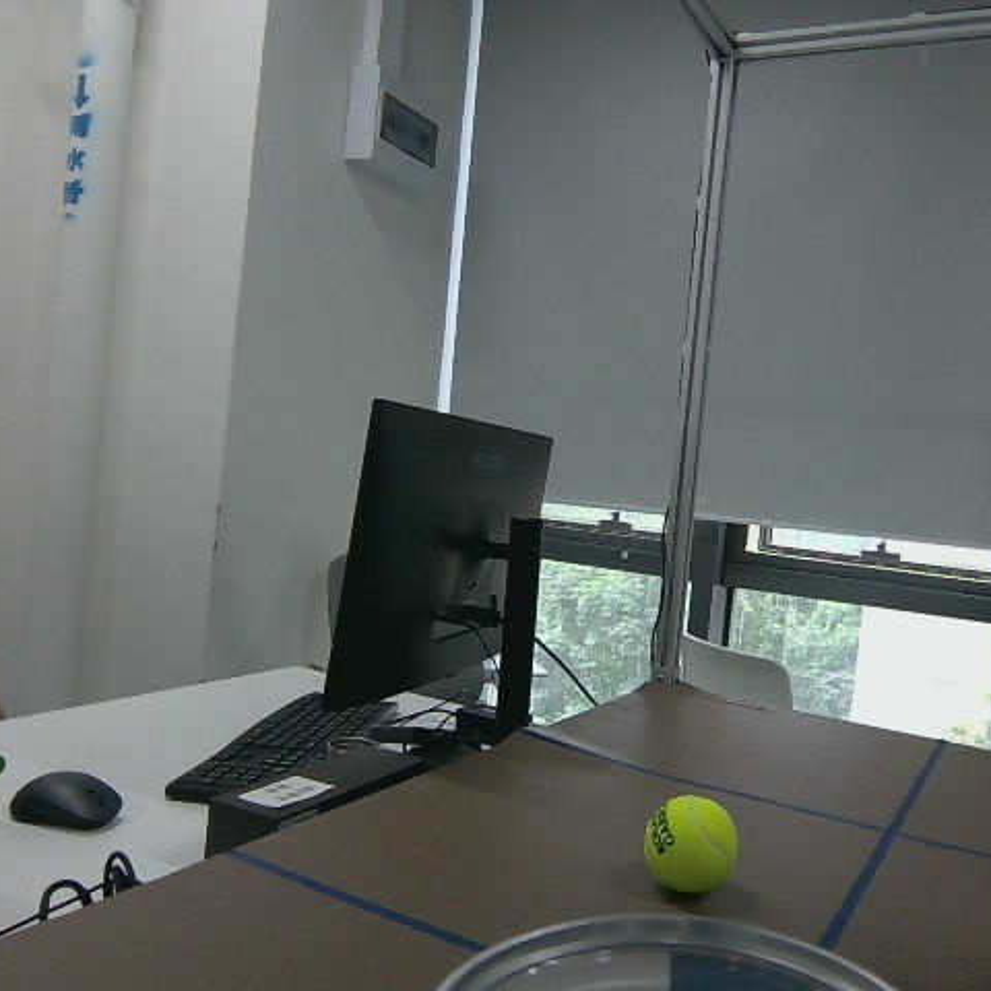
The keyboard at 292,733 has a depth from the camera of 1230 millimeters.
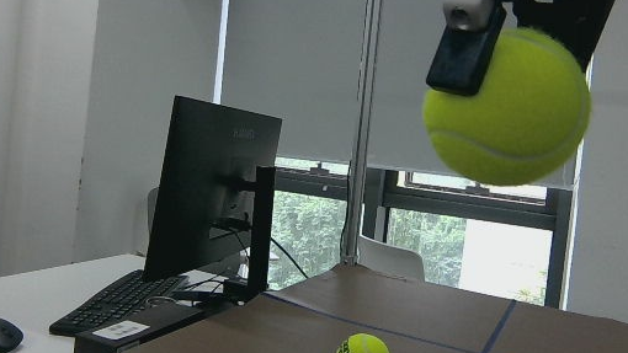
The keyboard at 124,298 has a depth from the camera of 1212 millimeters.
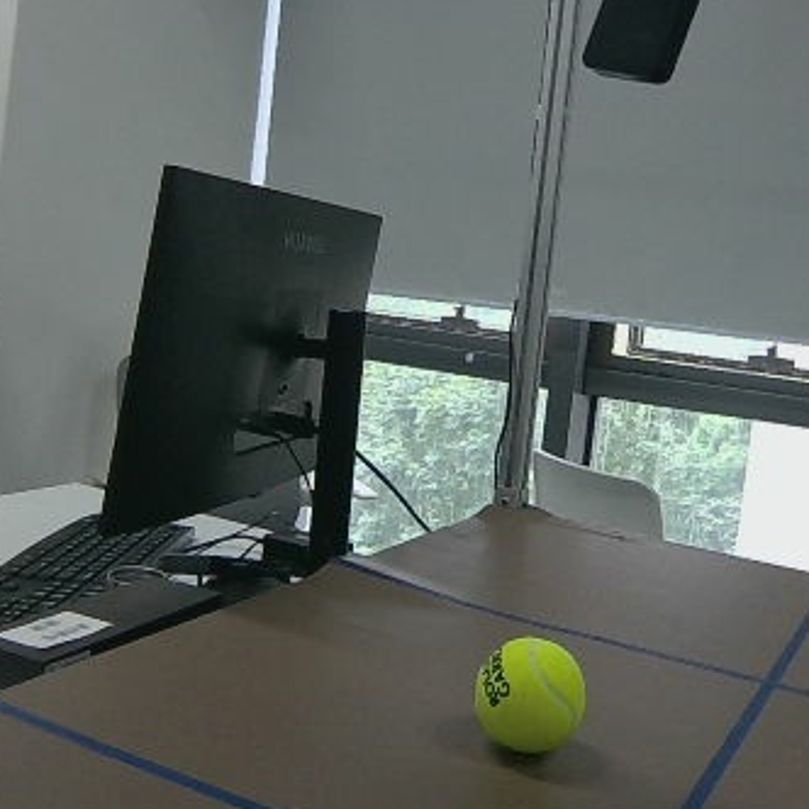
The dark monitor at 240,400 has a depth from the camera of 1103 millimeters.
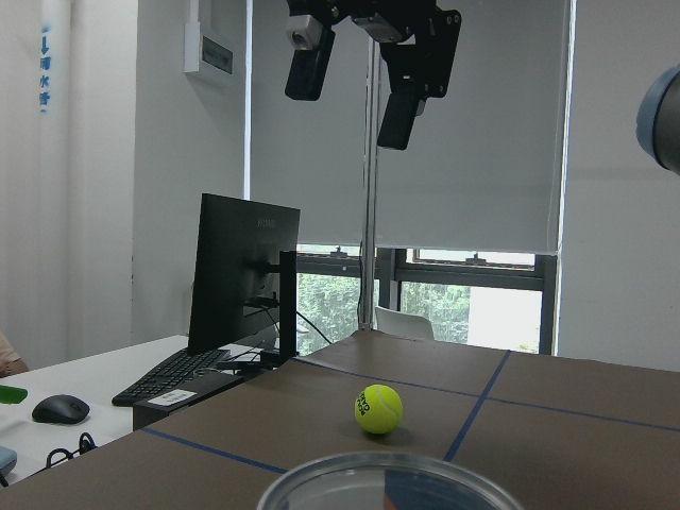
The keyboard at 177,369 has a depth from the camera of 1238 millimeters.
